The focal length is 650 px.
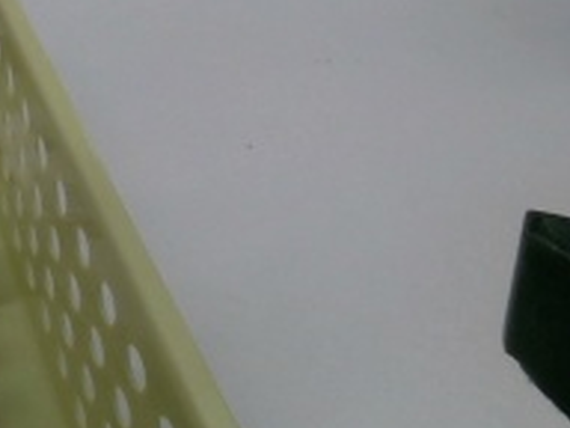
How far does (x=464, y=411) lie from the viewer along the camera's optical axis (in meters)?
0.218

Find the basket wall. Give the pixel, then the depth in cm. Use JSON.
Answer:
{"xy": [34, 173], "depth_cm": 15.7}

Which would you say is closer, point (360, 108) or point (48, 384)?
point (48, 384)

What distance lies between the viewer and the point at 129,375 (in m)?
0.123

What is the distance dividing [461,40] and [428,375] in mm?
231

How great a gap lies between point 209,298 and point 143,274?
10.3 cm

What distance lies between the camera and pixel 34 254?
17.1cm

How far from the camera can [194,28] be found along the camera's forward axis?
1.082 feet

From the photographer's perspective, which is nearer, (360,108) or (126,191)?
(126,191)

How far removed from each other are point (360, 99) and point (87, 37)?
136mm

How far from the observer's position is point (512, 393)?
0.228 m

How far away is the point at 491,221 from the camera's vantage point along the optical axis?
0.287 m

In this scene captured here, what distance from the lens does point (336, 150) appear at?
11.47 inches

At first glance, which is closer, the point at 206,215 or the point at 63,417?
the point at 63,417

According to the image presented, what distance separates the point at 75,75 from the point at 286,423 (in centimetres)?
17.7

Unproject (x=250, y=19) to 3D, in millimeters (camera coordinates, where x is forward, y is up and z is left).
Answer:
(350, 105, 19)

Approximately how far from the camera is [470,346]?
23.7 cm

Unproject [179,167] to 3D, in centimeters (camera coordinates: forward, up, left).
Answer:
(25.7, 1.8, 4.3)
